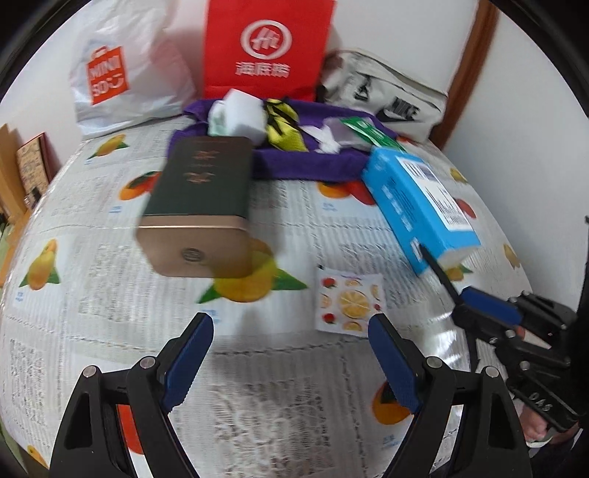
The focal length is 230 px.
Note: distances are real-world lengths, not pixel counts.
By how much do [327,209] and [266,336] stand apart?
5.99 inches

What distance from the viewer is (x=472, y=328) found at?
0.370 ft

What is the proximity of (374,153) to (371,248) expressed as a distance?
12.1cm

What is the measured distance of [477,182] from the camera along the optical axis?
0.499 m

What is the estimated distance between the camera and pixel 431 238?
185 millimetres

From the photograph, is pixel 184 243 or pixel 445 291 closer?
pixel 184 243

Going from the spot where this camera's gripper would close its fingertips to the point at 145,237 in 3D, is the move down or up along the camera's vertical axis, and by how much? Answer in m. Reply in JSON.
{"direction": "up", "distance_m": 0.046}

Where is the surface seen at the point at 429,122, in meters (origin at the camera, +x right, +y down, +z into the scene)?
(0.350, -0.336, 0.420)

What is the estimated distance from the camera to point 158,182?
0.143 m

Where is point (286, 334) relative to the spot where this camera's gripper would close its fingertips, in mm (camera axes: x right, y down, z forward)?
(-3, 24, 31)

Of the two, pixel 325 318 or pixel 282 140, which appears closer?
pixel 325 318

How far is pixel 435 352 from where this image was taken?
16.9cm

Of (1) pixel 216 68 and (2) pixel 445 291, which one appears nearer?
(2) pixel 445 291

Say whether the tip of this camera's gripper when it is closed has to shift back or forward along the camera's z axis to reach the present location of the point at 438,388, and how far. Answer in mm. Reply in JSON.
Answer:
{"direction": "back", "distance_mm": 76}

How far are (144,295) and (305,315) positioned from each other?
131mm

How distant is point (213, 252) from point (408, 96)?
0.534m

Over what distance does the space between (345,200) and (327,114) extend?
0.803 feet

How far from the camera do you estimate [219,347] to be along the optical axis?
14.5cm

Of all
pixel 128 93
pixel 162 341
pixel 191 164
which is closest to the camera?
pixel 162 341

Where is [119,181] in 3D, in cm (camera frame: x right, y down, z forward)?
(-22.1, -9.6, 21.8)

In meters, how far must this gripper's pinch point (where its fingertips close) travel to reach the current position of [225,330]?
0.056

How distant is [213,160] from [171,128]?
24.3 centimetres

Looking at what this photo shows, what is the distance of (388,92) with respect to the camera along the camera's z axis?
1.183 ft

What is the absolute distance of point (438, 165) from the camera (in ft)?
1.383

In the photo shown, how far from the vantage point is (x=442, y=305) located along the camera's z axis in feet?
0.653

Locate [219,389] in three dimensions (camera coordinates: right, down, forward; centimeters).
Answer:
(-4.8, 9.1, 12.8)

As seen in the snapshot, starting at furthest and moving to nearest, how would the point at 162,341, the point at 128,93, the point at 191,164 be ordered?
the point at 128,93, the point at 191,164, the point at 162,341
